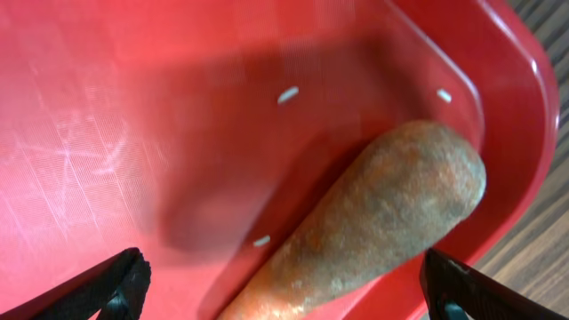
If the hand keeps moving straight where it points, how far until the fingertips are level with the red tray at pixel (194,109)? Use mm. 22 mm
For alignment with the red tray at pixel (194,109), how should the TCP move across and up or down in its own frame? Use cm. 2.9 cm to the left, 4.6 cm up
